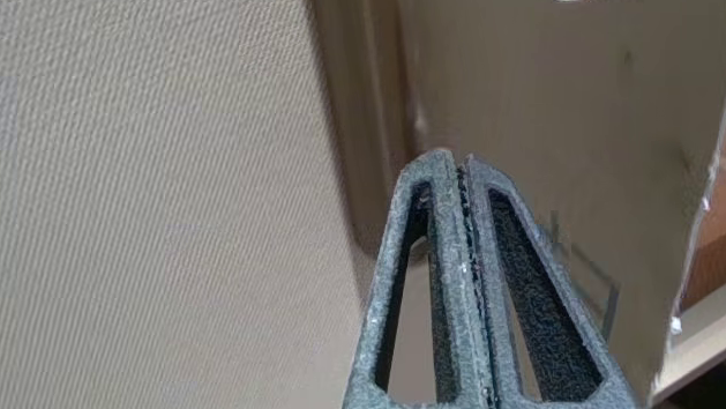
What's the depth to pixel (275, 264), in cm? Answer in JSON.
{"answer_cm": 23.1}
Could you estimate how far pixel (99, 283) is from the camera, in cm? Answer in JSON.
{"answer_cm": 20.2}
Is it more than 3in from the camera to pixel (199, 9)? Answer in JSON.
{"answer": true}
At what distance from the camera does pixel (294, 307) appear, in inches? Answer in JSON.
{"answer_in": 9.6}
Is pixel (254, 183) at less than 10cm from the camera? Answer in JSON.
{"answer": false}
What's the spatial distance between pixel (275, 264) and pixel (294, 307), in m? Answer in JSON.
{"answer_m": 0.021}
